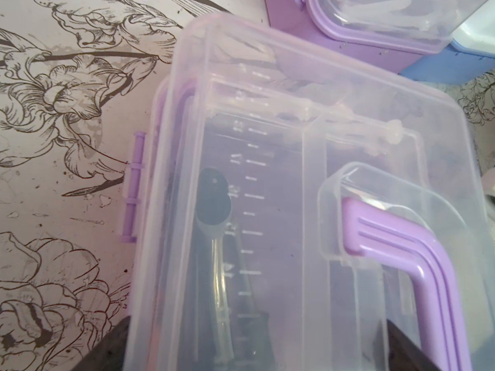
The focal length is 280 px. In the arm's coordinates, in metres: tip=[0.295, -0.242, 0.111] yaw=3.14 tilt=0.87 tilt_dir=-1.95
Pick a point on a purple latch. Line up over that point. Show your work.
Purple latch: pixel (386, 238)
Spot straight below the gripper: (195, 306)
Error right in the image ~ 0.041 m
Error up in the image ~ 0.030 m
Image right, in the arm's axes = (cos(yaw), sin(yaw)) = (cos(3.14), sin(3.14)) = (-1.000, 0.002)
Image up, in the arm's axes = (-sin(yaw), cos(yaw)) = (-0.002, -1.000)
Move = error right * image right + error up * image up = 0.041 * (-1.000, 0.002) + 0.030 * (-0.002, -1.000) = (-0.041, -0.030) m
Goal = tip + move = (0.295, -0.242) + (-0.041, -0.030) = (0.254, -0.272) m
Length of the move = sqrt((-0.041)**2 + (-0.030)**2) = 0.051 m
Lined up before moving (within 0.02 m)? 0.051 >= 0.02, so no
